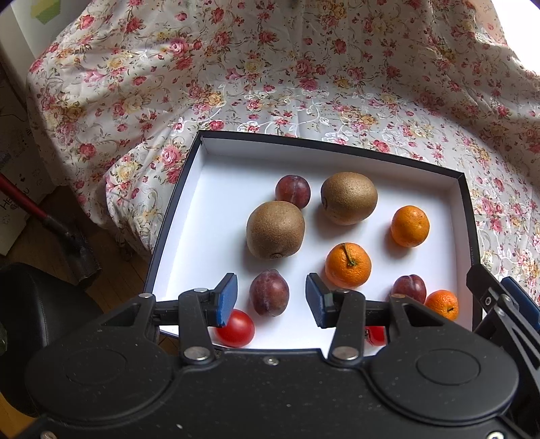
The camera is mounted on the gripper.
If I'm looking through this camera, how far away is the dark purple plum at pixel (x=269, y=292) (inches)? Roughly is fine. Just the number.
7
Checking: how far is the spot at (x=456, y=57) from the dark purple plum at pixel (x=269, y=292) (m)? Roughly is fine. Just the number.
0.45
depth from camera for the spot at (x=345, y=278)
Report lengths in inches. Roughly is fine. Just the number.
8
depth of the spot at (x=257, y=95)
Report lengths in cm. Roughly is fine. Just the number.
35
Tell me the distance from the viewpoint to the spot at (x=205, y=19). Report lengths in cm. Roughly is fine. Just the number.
24
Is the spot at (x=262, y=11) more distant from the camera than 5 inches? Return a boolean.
True
